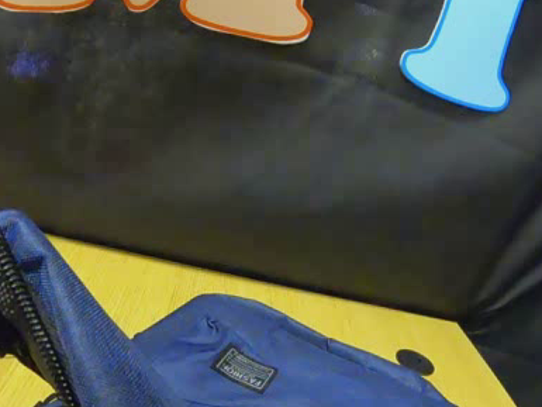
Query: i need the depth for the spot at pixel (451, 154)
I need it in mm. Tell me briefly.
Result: The scene depth at the spot at pixel (451, 154) is 590mm.
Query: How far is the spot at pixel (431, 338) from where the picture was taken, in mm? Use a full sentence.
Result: The camera sees the spot at pixel (431, 338) at a depth of 626mm.
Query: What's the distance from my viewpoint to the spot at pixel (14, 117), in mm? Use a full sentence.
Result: The range from the camera to the spot at pixel (14, 117) is 510mm.
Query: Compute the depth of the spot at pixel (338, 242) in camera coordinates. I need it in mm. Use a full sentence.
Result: The distance from the camera to the spot at pixel (338, 242) is 626mm.
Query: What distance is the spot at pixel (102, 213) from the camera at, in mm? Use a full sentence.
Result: The picture puts the spot at pixel (102, 213) at a depth of 576mm.
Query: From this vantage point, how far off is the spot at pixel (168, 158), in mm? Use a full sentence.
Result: The range from the camera to the spot at pixel (168, 158) is 558mm.
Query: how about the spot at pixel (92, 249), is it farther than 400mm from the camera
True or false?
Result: true
